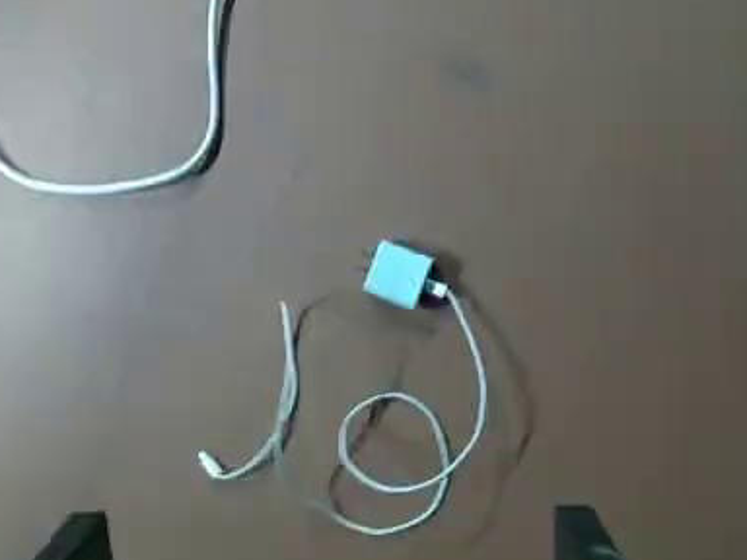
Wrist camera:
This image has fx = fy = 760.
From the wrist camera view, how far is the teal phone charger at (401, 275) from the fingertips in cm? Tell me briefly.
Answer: The teal phone charger at (401, 275) is located 41.5 centimeters from the end effector's fingertips.
